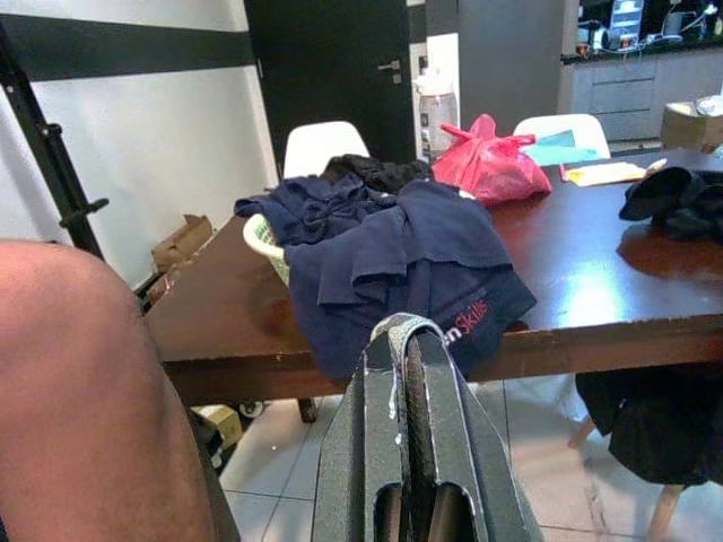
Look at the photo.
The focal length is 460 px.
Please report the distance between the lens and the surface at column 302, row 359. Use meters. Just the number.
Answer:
0.48
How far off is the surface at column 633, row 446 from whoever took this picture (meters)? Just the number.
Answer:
0.71
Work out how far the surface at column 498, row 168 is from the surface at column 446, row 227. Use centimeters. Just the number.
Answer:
40
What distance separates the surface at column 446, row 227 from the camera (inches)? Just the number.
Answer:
18
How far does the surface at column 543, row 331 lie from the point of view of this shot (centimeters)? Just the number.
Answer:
47
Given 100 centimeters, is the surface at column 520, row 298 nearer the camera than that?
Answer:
yes
